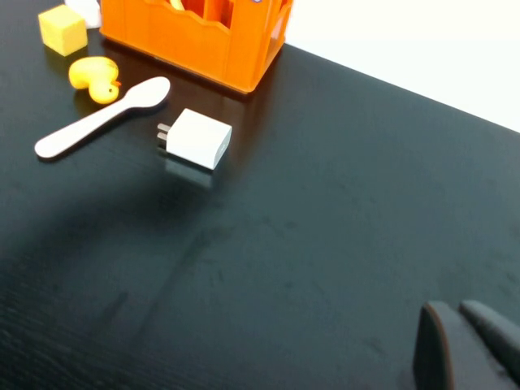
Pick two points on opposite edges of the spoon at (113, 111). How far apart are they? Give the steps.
Physical size ≈ 16.9 cm
Endpoints: (35, 151), (169, 83)
Size in pixels = √((169 - 35)² + (151 - 83)²) = 150 px
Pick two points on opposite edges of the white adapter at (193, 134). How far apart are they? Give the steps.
Physical size ≈ 5.0 cm
Endpoints: (184, 158), (201, 114)
Size in pixels = √((201 - 184)² + (158 - 114)²) = 47 px
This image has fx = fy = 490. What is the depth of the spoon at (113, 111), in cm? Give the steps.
Depth = focal length · physical size / size in pixels = 490 · 16.9 / 150 = 55.2 cm
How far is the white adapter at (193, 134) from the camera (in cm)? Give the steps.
Depth = focal length · physical size / size in pixels = 490 · 5.0 / 47 = 52.1 cm
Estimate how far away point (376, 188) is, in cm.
54.8
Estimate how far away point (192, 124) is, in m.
0.508
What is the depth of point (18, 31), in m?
0.591
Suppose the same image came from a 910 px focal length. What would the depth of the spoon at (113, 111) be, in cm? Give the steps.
Depth = focal length · physical size / size in pixels = 910 · 16.9 / 150 = 102.5 cm
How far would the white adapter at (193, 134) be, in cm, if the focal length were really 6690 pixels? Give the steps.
Depth = focal length · physical size / size in pixels = 6690 · 5.0 / 47 = 711.7 cm
